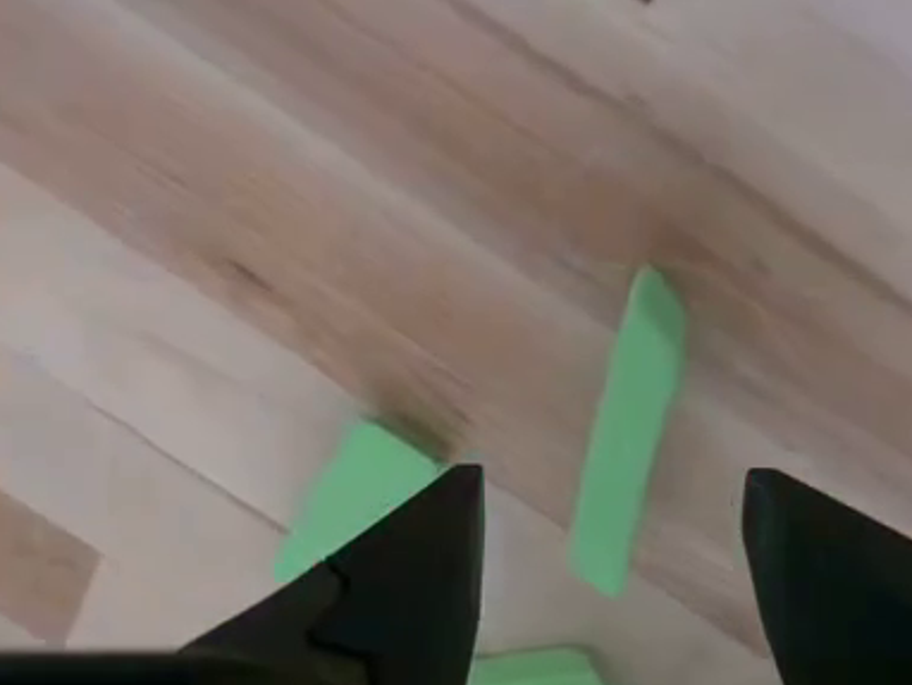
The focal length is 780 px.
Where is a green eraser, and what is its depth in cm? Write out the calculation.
Location: (650, 337)
Edge pixels: (596, 423), (656, 438)
Span in pixels = sqrt((656 - 596)^2 + (438 - 423)^2) = 62 px
True span ≈ 1.1 cm
Distance from the camera = focal length * true span / span in pixels = 780 * 1.1 / 62 = 13.8 cm
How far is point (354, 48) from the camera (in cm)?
13.3
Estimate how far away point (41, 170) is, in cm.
15.7
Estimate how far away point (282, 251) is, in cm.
15.3
